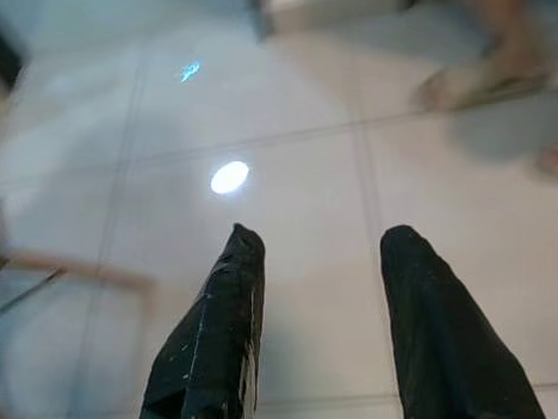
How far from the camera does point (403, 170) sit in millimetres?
897

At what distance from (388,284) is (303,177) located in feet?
2.741

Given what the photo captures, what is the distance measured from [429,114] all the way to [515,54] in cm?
17.8

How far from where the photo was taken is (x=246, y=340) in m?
0.071

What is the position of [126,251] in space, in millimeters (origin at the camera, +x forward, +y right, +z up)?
(923, -289, -79)

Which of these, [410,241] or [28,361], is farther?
[28,361]

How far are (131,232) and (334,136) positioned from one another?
438 millimetres

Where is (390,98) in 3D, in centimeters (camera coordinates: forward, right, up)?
(98.4, 22.5, 22.4)

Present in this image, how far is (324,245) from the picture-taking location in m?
0.857

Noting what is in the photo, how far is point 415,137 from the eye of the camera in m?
0.927

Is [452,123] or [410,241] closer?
[410,241]

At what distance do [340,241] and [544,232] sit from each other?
33.5 cm

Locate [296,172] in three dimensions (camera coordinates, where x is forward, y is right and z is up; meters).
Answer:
(0.938, 0.033, 0.071)

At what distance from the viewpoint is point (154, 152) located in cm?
103.6

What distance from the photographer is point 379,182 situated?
894 millimetres

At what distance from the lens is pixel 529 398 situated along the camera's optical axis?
0.064 meters

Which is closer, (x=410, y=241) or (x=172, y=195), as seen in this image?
(x=410, y=241)

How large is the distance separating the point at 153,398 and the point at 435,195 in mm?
851

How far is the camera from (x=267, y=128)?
1008 mm

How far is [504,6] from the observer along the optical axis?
0.832 metres

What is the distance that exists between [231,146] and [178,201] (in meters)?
0.159
